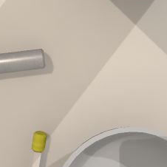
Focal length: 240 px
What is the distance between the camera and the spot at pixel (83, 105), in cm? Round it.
16

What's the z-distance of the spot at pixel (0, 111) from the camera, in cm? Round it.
15

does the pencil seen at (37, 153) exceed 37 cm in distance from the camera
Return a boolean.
False

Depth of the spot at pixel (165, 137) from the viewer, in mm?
143

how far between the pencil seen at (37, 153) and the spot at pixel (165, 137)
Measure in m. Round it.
0.08

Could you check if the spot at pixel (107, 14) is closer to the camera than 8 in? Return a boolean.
True

